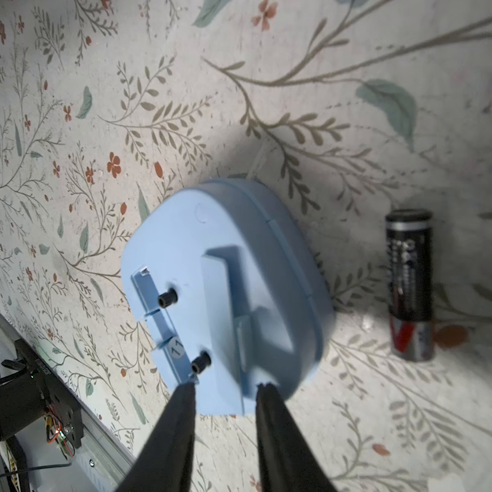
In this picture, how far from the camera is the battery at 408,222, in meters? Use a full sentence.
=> The battery at 408,222 lies at roughly 0.087 m from the camera.
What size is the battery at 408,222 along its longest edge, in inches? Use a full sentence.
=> At full length, the battery at 408,222 measures close to 1.9 in.
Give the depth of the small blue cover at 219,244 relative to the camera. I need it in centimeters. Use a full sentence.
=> Seen from the camera, the small blue cover at 219,244 lies at a depth of 10.2 cm.
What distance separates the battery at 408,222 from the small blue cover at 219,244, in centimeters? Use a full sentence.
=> The straight-line distance between the battery at 408,222 and the small blue cover at 219,244 is 6.2 cm.
